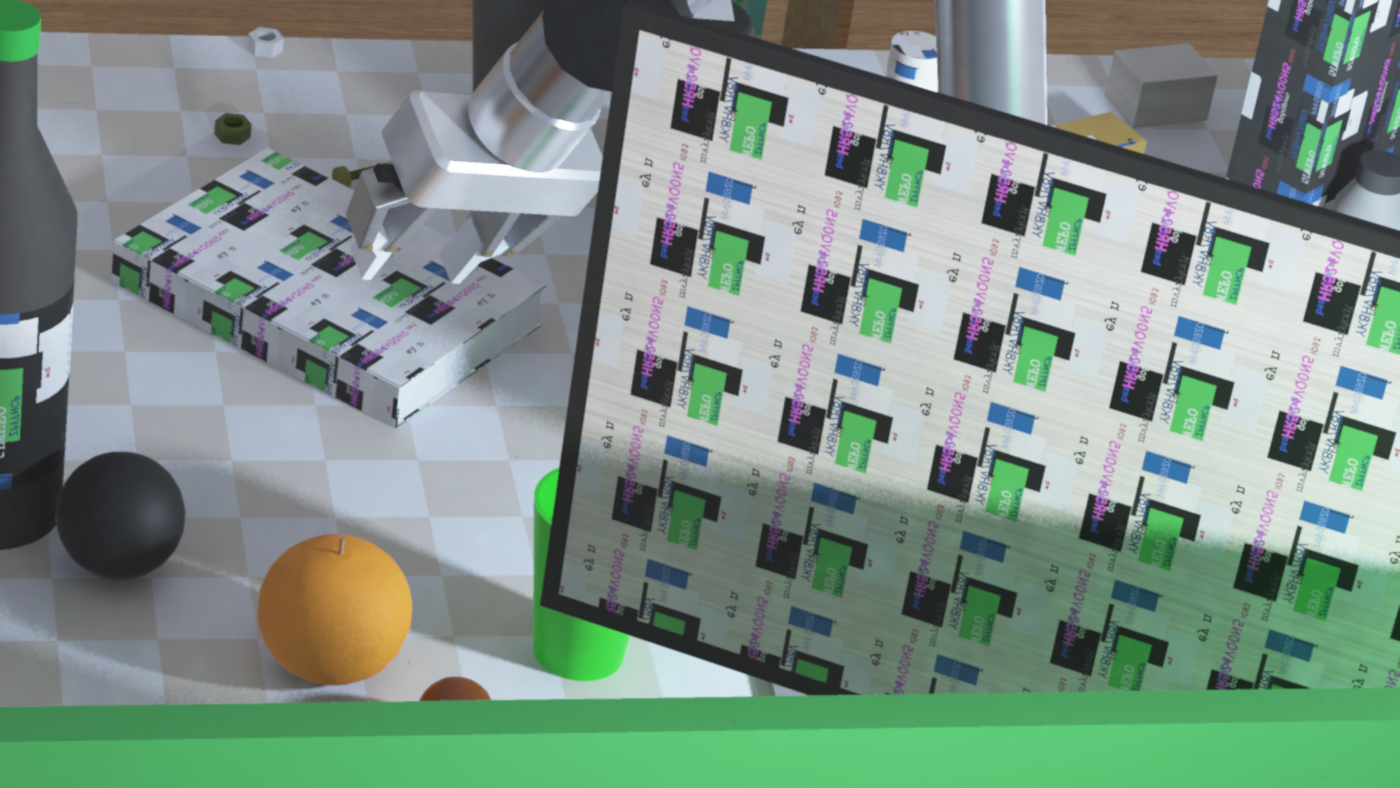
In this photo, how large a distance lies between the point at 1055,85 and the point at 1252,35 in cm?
156.0

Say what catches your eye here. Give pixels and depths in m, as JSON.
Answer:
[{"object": "block", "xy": [1161, 85], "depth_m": 2.650}, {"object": "ball", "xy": [120, 515], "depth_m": 2.105}]

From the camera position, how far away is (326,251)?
2.371 m

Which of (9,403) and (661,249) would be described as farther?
(9,403)

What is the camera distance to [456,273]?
2.191 metres

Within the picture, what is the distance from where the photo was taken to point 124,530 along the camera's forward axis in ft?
6.908

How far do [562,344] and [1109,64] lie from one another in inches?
20.84

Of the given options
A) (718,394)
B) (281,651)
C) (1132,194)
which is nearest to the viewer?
(1132,194)

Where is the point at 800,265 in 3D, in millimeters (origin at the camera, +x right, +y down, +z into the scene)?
(45, -57, 1846)

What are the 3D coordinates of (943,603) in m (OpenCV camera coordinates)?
(0.113, 0.097, 1.915)

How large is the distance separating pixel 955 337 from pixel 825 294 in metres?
0.062

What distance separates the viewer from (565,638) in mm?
2112

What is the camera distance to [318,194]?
2419 millimetres

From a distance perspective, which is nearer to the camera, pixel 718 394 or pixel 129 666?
pixel 718 394

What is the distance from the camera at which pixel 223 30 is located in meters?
3.950

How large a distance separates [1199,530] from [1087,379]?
88 millimetres

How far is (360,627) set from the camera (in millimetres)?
2059

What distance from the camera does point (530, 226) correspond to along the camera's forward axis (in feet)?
7.145
